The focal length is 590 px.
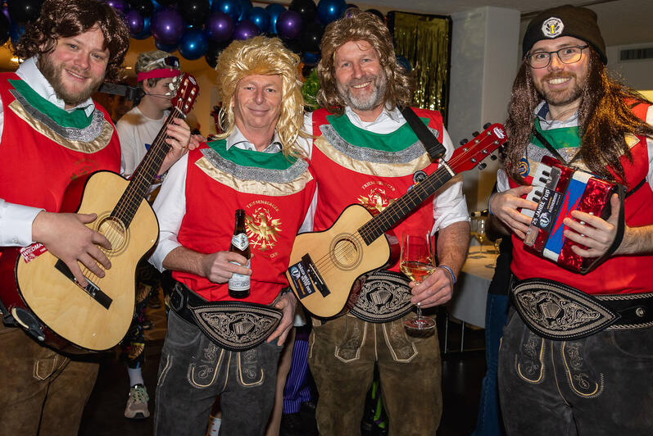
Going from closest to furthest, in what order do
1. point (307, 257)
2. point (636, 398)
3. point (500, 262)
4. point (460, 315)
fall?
1. point (636, 398)
2. point (307, 257)
3. point (500, 262)
4. point (460, 315)

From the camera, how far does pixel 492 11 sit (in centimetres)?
727

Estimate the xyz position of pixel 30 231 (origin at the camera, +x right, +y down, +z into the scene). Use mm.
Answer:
(-947, 43, 1874)

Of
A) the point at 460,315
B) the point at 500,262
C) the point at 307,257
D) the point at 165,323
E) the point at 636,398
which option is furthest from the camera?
the point at 165,323

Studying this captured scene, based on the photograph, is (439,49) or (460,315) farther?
(439,49)

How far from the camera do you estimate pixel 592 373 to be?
2049 millimetres

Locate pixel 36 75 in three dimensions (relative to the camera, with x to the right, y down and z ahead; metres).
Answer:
(-1.10, -0.54, 2.19)

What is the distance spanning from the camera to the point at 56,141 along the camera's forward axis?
7.01ft

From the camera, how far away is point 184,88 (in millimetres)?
2521

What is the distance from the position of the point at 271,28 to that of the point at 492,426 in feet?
12.6

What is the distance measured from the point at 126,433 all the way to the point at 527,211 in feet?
10.2

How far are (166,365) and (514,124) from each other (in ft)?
5.50

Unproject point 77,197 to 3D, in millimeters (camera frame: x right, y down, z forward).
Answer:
(-876, -74, 2057)

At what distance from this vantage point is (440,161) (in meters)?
2.52

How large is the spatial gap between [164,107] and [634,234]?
329cm

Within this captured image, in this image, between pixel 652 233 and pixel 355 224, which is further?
pixel 355 224

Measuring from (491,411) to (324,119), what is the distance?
2067 millimetres

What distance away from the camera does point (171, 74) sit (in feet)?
13.5

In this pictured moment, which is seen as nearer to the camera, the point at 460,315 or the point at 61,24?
the point at 61,24

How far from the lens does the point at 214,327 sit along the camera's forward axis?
7.48 ft

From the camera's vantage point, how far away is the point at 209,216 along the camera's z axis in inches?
92.2

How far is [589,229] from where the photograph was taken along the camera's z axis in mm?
1900

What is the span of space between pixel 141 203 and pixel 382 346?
1.14 metres
